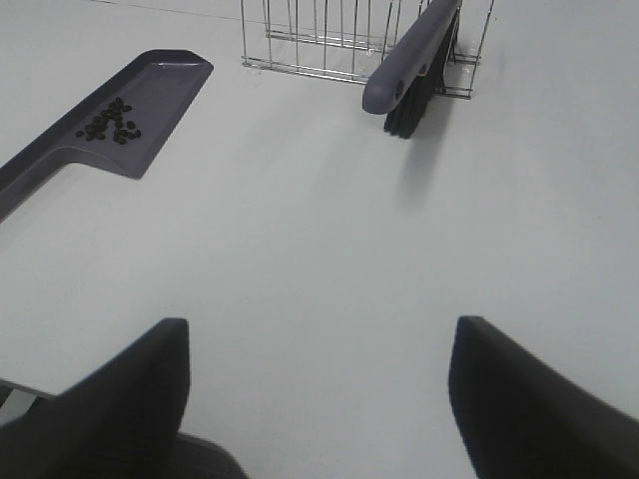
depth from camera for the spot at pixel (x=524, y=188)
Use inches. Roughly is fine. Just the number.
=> 20
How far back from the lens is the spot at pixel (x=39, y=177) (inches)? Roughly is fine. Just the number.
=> 20
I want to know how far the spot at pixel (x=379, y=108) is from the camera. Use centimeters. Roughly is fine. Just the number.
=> 39
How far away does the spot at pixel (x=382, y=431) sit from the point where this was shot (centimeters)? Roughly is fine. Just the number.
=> 34
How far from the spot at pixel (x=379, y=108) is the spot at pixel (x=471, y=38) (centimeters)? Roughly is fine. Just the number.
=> 41
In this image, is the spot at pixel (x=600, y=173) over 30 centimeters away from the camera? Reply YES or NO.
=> YES
